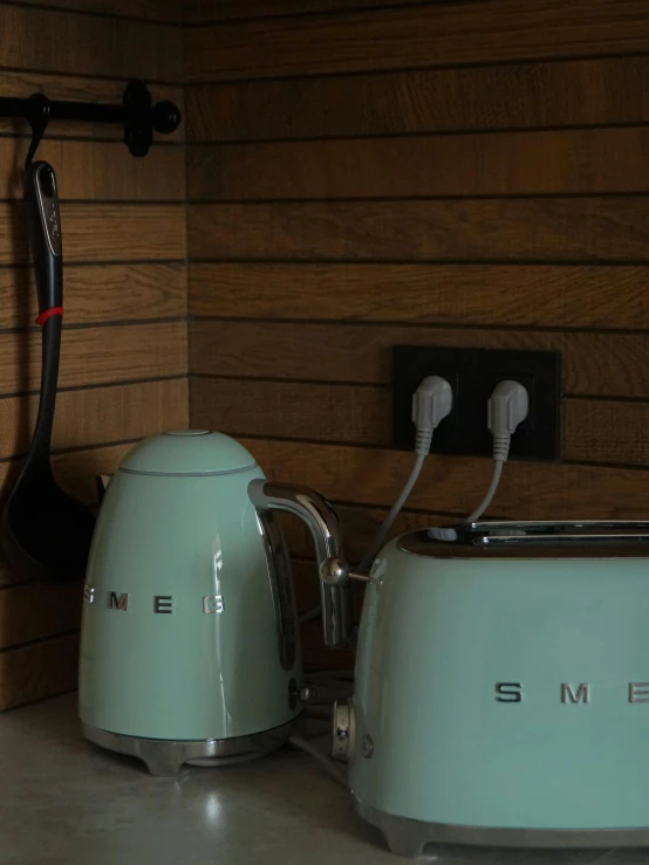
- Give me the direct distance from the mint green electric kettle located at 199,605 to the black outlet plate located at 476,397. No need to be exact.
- 30 cm
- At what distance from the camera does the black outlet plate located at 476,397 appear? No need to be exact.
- 172 cm
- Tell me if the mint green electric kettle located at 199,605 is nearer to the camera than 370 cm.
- Yes
